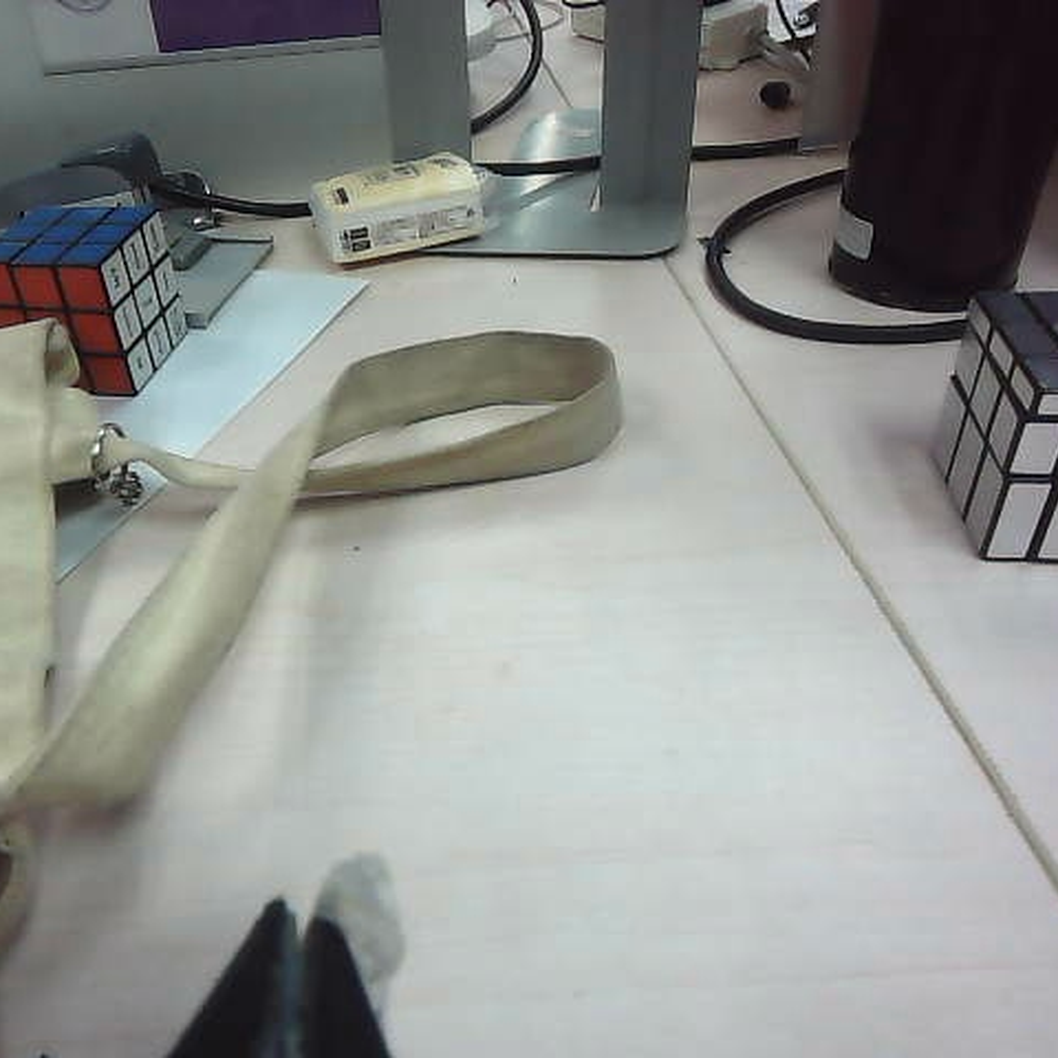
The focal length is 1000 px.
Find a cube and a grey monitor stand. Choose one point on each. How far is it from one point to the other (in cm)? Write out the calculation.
Cube: pixel (82, 265), depth ≈ 37.8 cm
Grey monitor stand: pixel (622, 210), depth ≈ 50.5 cm
Offset across the image ≈ 24.0 cm
Depth offset = 50.5 − 37.8 = 12.7 cm
Straight-line distance = √(offset across the image² + depth offset²) = √(24.0² + 12.7²) = 27.2 cm
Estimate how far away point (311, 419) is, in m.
0.327
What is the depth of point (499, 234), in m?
0.495
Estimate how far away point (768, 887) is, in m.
0.214
